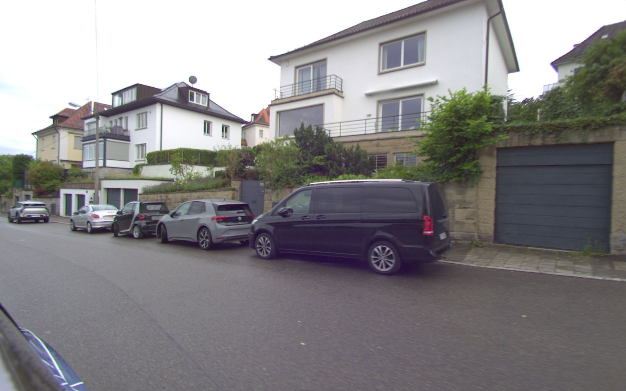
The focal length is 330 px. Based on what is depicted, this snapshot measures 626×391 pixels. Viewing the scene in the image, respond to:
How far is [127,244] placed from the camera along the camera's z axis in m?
11.1

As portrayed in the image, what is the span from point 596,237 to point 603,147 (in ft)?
7.03

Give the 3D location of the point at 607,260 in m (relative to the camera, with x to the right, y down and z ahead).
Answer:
(6.36, 1.37, 6.91)

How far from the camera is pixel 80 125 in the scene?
162 feet

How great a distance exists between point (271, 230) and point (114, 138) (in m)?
33.0

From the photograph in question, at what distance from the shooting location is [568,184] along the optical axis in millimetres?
8433

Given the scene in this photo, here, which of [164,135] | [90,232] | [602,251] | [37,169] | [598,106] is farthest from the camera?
[37,169]

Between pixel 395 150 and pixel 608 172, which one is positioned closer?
pixel 608 172

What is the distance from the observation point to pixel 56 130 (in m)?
47.0

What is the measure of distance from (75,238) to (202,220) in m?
7.77

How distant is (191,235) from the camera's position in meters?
10.4

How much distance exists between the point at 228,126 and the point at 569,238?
1421 inches

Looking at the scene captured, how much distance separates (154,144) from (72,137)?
25004 millimetres

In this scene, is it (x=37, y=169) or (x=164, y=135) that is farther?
(x=37, y=169)

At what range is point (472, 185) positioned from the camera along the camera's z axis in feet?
31.3

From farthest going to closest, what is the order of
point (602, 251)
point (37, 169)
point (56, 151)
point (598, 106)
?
point (56, 151)
point (37, 169)
point (598, 106)
point (602, 251)

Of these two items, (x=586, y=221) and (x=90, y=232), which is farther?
(x=90, y=232)

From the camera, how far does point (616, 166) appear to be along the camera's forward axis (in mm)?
7861

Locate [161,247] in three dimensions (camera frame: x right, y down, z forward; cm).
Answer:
(-487, 170, 1081)

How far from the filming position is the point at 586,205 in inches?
324

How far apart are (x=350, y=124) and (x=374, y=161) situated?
4.87m

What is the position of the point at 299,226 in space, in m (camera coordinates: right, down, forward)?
(-0.21, 0.73, 7.65)

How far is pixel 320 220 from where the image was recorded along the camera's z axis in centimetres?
720
